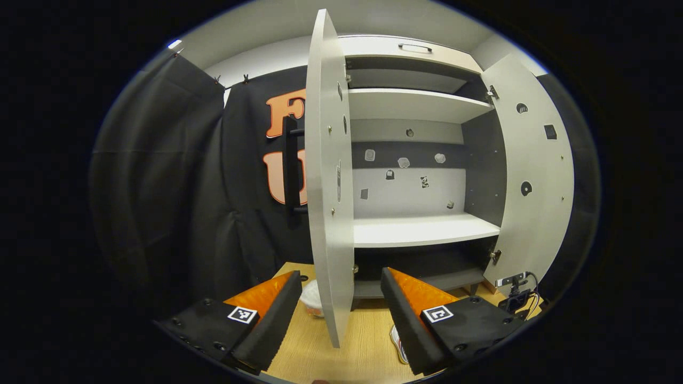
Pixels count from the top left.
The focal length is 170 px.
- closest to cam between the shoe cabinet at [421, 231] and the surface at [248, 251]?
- The shoe cabinet at [421, 231], I think.
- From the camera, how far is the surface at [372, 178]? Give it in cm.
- 68.4 cm from the camera.
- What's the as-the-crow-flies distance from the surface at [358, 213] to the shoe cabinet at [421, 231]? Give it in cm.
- The distance is about 30.4 cm.
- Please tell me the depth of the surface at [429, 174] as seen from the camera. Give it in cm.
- 64.8 cm.
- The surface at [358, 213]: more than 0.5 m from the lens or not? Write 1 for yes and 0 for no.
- 1
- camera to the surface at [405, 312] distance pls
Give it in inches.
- It's about 2.9 in away.
